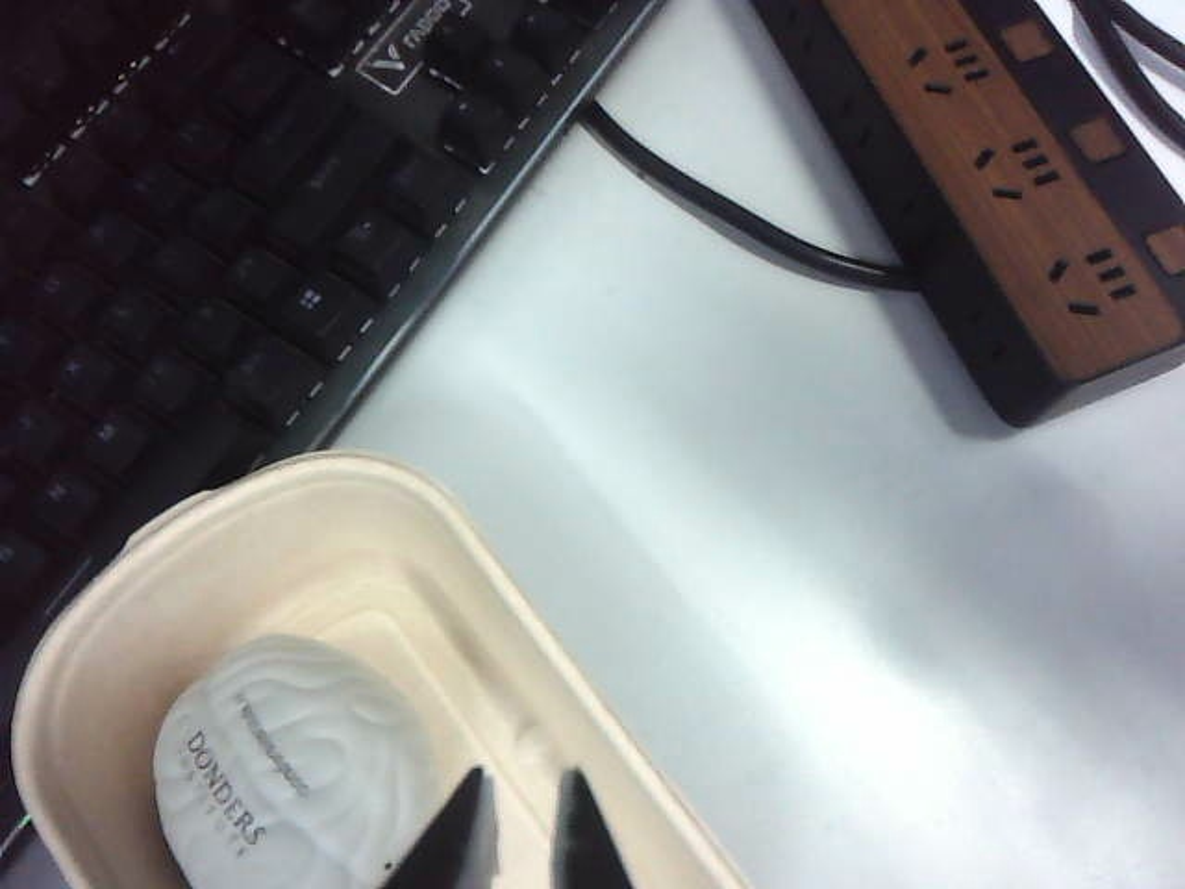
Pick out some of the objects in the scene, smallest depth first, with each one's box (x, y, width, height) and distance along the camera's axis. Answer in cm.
1. white brain-shaped ball: [154, 635, 285, 254], 18.6 cm
2. beige container: [13, 454, 731, 435], 23.5 cm
3. black keyboard: [0, 0, 659, 839], 23.6 cm
4. black brown power strip: [754, 0, 431, 424], 24.8 cm
5. black cable: [581, 102, 337, 189], 27.9 cm

